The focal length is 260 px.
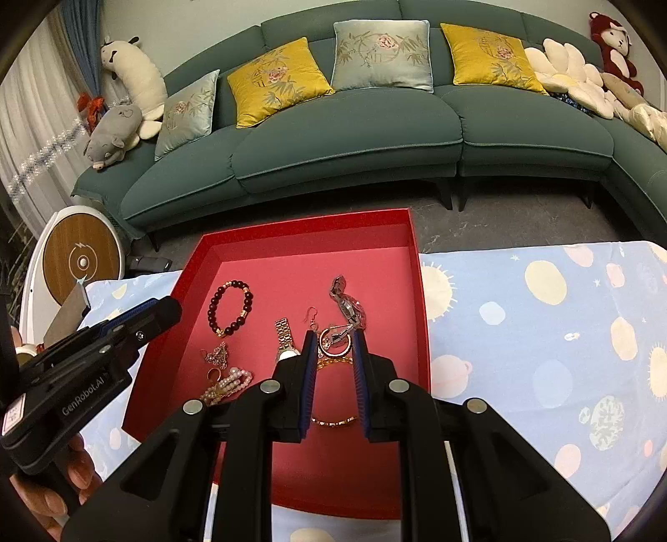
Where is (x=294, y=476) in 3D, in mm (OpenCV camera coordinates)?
(-29, 150, 141)

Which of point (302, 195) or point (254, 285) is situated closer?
point (254, 285)

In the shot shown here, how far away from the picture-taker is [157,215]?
34.26 inches

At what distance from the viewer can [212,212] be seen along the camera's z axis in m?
0.90

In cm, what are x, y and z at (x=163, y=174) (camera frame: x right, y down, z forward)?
(-69.7, -39.5, 82.7)

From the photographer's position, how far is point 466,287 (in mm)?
213

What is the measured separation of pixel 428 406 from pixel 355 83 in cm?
109.9

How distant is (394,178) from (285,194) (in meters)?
0.36

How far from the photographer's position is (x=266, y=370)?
0.678 ft

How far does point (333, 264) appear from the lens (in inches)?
10.58

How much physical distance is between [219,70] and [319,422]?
1.48m

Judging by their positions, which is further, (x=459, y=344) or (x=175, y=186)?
(x=175, y=186)

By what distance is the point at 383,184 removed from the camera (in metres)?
1.03

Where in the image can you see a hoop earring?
(334, 343)

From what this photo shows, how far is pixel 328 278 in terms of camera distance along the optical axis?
0.26 m

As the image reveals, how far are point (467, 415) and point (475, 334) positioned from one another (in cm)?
14.4

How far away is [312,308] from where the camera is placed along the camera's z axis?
0.24 m

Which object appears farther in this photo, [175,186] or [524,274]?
[175,186]
